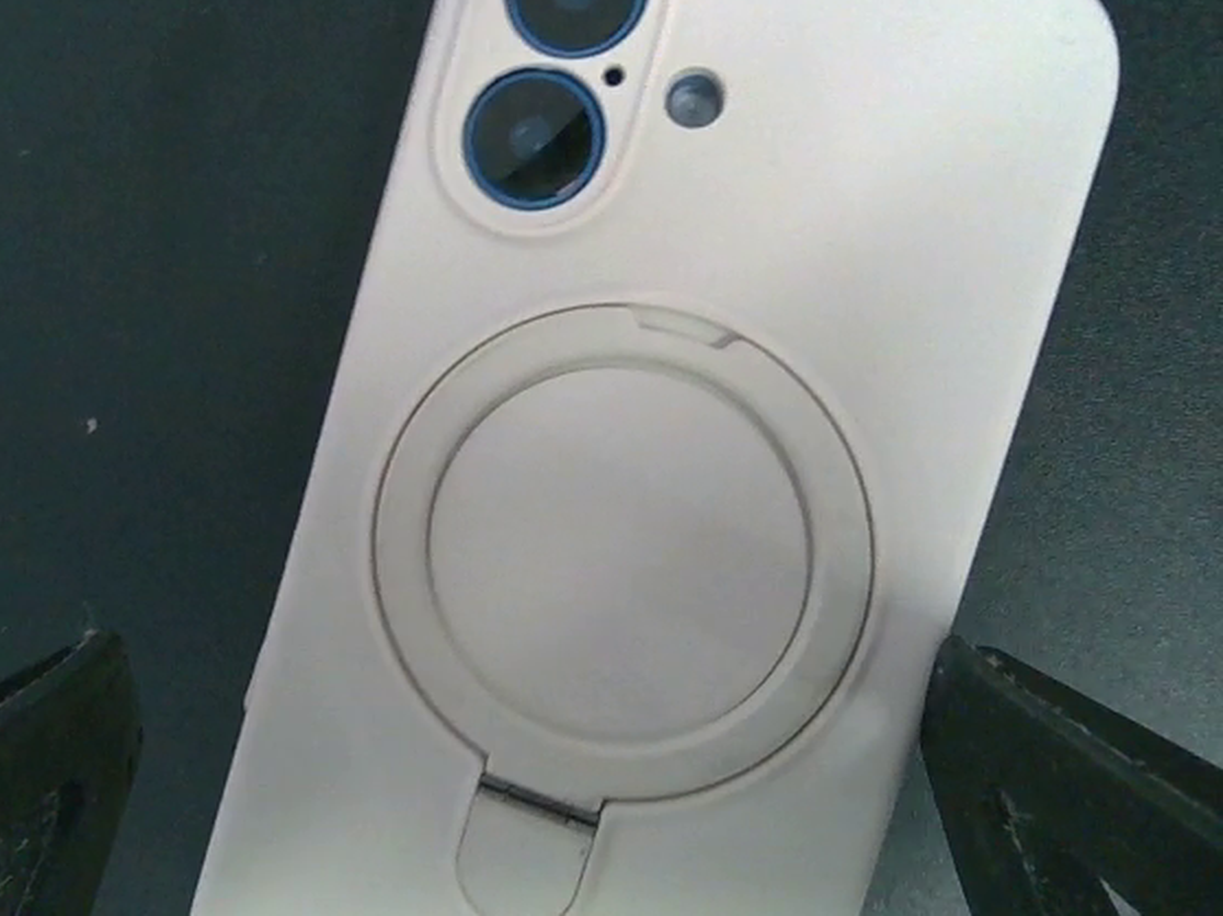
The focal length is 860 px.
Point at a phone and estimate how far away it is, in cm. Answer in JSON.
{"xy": [748, 154], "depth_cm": 9.4}
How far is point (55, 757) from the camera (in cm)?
7.9
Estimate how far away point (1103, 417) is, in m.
0.098
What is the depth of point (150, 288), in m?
0.117
